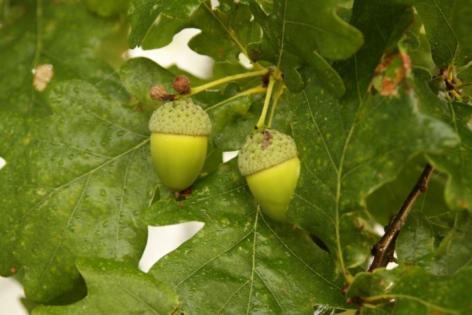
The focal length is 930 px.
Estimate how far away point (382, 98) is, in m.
0.223
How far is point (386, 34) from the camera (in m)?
0.226
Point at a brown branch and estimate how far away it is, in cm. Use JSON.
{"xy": [399, 223], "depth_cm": 25.2}
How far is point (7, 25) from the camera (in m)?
0.348
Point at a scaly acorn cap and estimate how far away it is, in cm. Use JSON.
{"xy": [180, 119], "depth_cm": 25.7}
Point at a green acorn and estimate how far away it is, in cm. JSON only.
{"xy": [270, 171], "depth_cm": 24.9}
